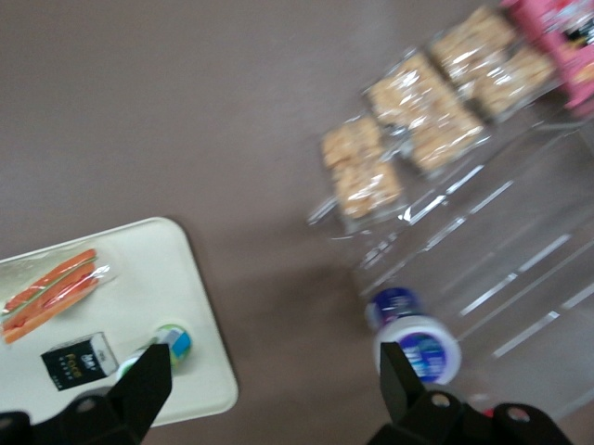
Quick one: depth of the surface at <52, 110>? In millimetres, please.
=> approximately 414 mm
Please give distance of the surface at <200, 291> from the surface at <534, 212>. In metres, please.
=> approximately 0.396 m
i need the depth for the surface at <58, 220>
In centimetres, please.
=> approximately 43.8 cm
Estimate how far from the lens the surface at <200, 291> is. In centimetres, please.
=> approximately 43.8 cm
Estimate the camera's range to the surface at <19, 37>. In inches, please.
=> approximately 15.8 in
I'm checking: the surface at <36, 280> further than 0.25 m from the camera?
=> yes
